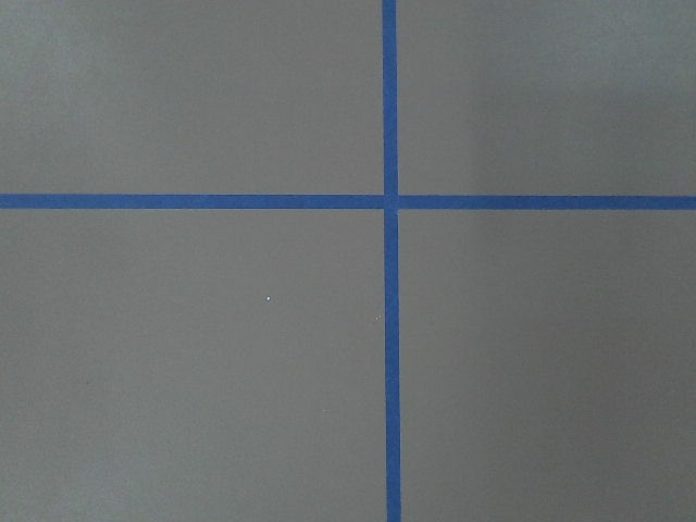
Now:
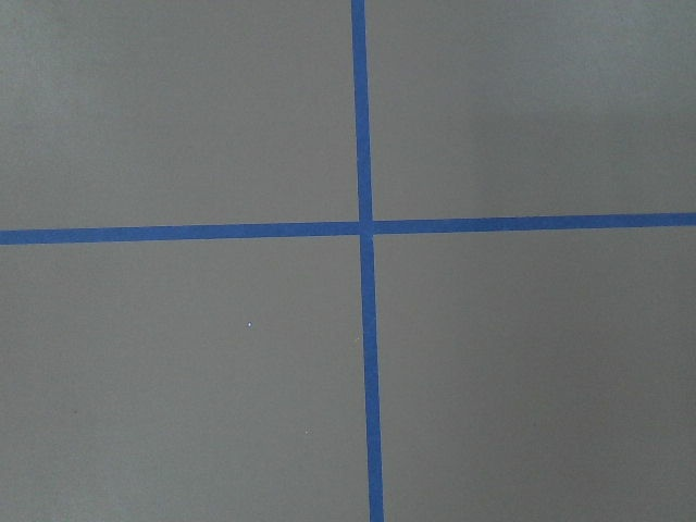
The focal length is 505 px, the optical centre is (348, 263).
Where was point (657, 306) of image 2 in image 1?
[688, 292]
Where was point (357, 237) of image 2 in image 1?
[381, 212]
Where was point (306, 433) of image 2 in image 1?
[323, 412]
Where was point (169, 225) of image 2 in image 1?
[187, 193]
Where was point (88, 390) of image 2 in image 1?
[99, 362]
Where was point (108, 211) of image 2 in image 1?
[124, 177]
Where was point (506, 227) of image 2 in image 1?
[536, 206]
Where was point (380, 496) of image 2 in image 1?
[397, 479]
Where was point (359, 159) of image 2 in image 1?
[386, 130]
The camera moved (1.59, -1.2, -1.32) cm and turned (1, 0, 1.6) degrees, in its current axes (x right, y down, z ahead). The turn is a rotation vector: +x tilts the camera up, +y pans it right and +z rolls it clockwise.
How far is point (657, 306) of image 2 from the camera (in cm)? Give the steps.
Same point in image 1: (688, 292)
Lens distortion: small
Corrected for the turn = (688, 292) rotated by (-1, 0, -1.6) degrees = (689, 291)
Shift in x = 689 - 657 = 32 px
Pixels from centre = 689 - 348 = 341 px
Depth = (focal length * move right - pixels from centre * move ahead) / shift = (505 * 1.59 - 341 * (-1.32)) / 32 = (802.95 - (-450.12)) / 32 = 1253.07 / 32 = 39.2 cm
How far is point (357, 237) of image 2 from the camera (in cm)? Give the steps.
Same point in image 1: (381, 212)
Lens distortion: small
Corrected for the turn = (381, 212) rotated by (-1, 0, -1.6) degrees = (380, 220)
Shift in x = 380 - 357 = 23 px
Pixels from centre = 380 - 348 = 32 px
Depth = (focal length * move right - pixels from centre * move ahead) / shift = (505 * 1.59 - 32 * (-1.32)) / 23 = (802.95 - (-42.24)) / 23 = 845.19 / 23 = 36.7 cm
